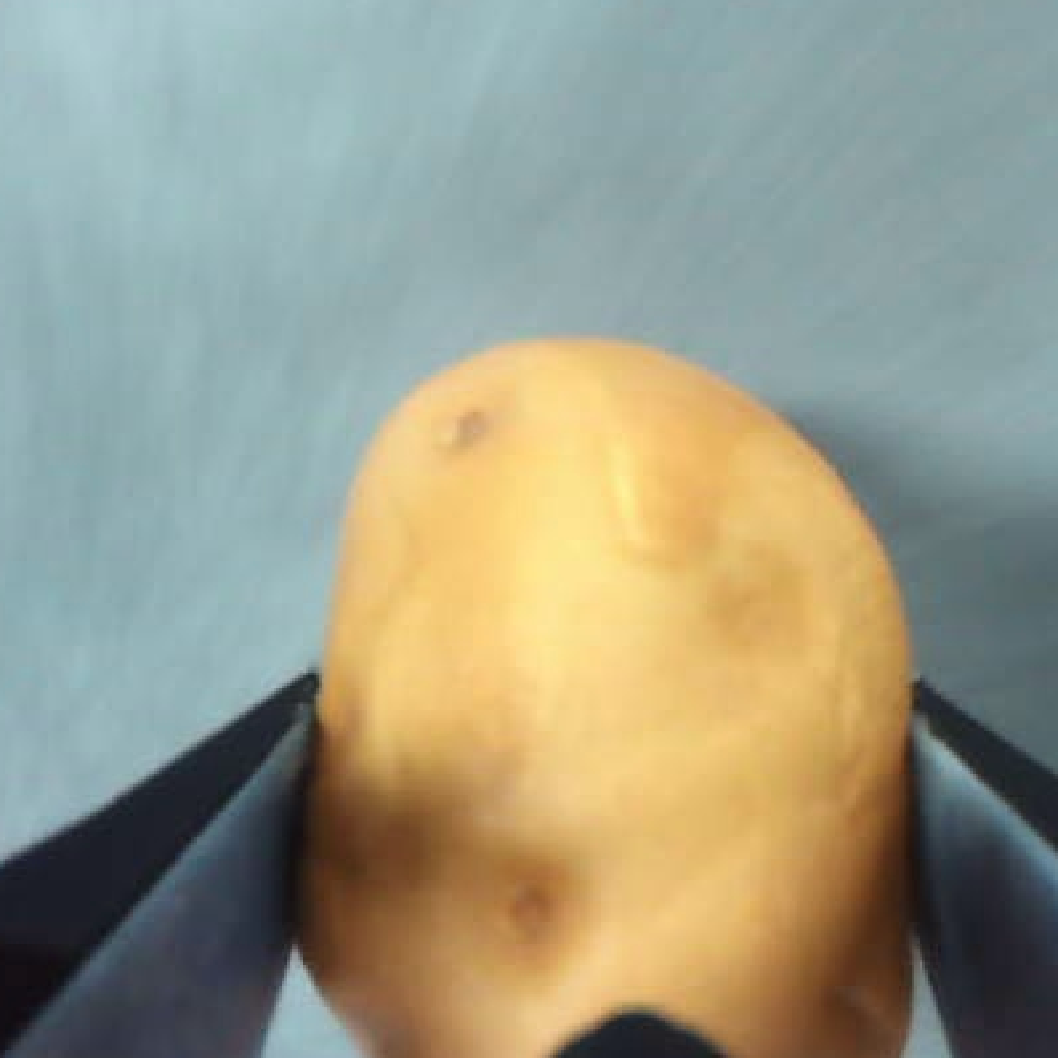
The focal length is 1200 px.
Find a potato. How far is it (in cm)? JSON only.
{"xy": [610, 788], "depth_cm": 9.4}
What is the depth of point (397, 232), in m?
0.204
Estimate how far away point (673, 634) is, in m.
0.099
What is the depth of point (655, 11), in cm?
20.3
